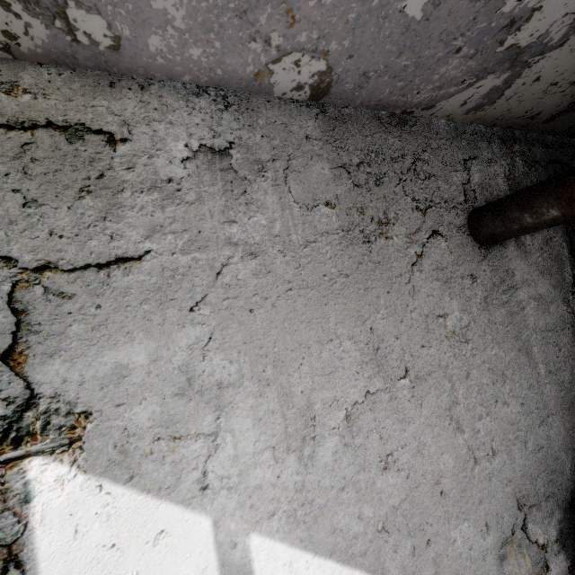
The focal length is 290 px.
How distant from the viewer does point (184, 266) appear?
261 centimetres

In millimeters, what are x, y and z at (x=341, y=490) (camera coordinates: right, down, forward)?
(539, 2018, 2852)

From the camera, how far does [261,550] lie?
2.48m

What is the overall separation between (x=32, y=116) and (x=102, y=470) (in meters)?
2.84

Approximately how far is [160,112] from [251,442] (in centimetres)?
319

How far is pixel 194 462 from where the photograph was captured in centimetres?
239

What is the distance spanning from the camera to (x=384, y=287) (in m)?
3.46

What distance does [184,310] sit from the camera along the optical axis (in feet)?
8.36

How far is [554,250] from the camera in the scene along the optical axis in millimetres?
5094

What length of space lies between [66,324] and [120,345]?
41 cm

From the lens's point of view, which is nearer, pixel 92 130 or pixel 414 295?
pixel 92 130

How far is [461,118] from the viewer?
4484 mm

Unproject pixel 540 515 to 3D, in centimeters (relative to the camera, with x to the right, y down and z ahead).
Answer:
(343, 309, 390)

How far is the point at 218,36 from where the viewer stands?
2.48 meters

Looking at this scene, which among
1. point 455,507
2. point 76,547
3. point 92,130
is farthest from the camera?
point 455,507

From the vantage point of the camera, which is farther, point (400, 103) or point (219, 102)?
point (400, 103)

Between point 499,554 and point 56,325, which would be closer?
point 56,325

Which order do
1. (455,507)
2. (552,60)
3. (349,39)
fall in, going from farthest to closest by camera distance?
(552,60)
(455,507)
(349,39)

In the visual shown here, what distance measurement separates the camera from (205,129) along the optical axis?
2.89 m

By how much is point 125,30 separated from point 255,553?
445cm

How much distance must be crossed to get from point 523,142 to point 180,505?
741 centimetres

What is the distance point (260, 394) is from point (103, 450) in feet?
4.15

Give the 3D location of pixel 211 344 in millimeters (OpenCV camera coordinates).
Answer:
(-684, 514, 2590)
